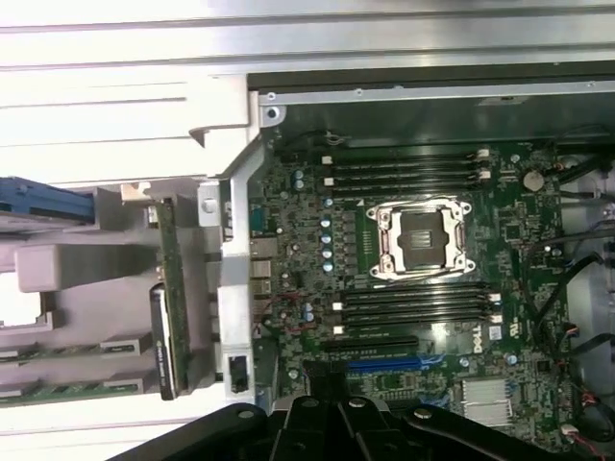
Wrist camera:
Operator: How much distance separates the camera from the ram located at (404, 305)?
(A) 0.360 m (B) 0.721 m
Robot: A
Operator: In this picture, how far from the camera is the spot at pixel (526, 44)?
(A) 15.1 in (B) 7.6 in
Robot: A
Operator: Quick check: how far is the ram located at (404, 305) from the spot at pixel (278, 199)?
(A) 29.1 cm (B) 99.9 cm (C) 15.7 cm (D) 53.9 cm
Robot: C
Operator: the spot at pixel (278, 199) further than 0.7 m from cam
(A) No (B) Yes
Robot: A
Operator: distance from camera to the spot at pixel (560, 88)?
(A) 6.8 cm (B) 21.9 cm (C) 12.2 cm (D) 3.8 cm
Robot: B
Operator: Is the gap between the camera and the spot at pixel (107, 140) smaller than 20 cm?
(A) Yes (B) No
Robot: B
